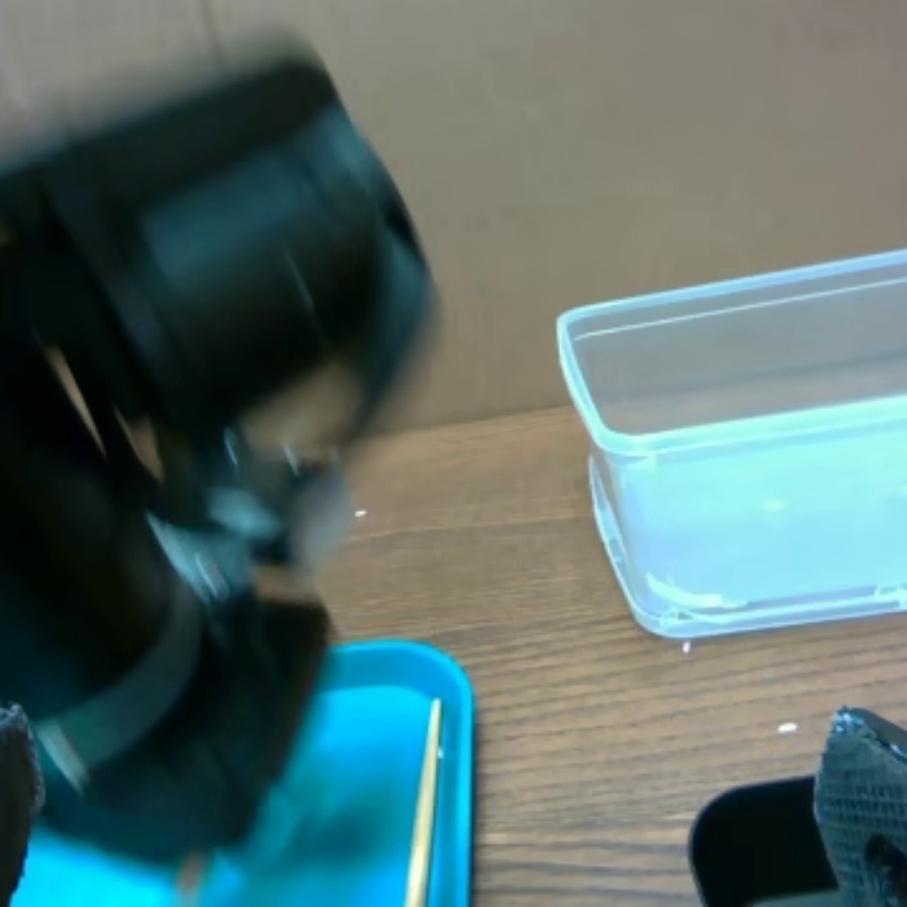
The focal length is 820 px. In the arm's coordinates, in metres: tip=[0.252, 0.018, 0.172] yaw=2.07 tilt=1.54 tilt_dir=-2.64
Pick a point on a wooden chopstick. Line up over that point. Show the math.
Wooden chopstick: at (434, 731)
Spot straight below the gripper: below the picture
Gap right in the picture ≈ -0.034 m
Gap up in the picture ≈ 0.185 m
Picture right, in the arm's axes = (cos(yaw), sin(yaw)) = (cos(2.07), sin(2.07)) = (-0.479, 0.878)
Picture up, in the arm's axes = (-sin(yaw), cos(yaw)) = (-0.878, -0.479)
Move = gap right · picture right + gap up · picture up = -0.034 · (-0.479, 0.878) + 0.185 · (-0.878, -0.479) = (-0.146, -0.118) m
New position = tip + move = (0.252, 0.018) + (-0.146, -0.118) = (0.106, -0.100) m
Length of the move = √((-0.146)² + (-0.118)²) = 0.188 m
Lined up already (within 0.02 m)? 0.188 ≥ 0.02, so no
